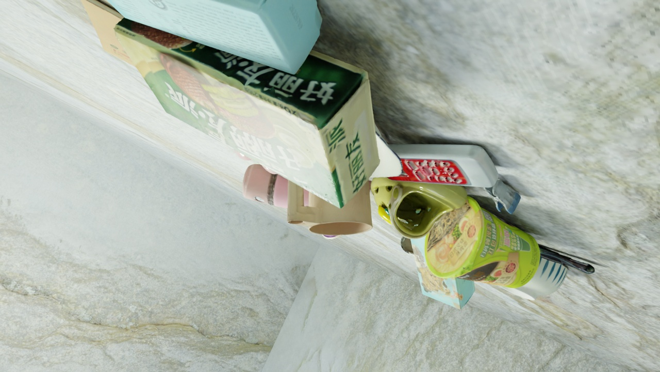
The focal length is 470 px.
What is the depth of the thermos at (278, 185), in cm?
75.5
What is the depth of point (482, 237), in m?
0.581
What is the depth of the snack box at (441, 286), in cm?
75.4
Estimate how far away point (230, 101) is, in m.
0.386
